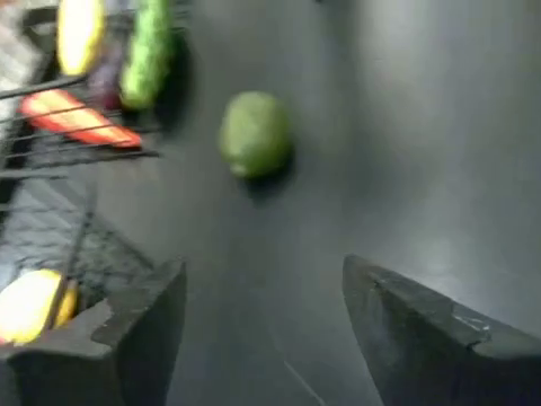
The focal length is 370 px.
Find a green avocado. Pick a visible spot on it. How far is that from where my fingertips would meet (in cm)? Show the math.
Where the fingertips would meet: pixel (266, 270), depth ≈ 11.0 cm
Green avocado: pixel (256, 144), depth ≈ 26.7 cm
Ahead = object depth − fingertip depth = 26.7 − 11.0 = 15.7 cm
Right of the fingertips ≈ 0.7 cm
Down from the fingertips ≈ -6.4 cm
Straight-line distance = √(ahead² + right² + down²) = √(15.7² + 0.7² + (-6.4)²) = 17.0 cm
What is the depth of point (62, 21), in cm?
49.1
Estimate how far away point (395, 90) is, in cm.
29.5
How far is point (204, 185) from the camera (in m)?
0.317
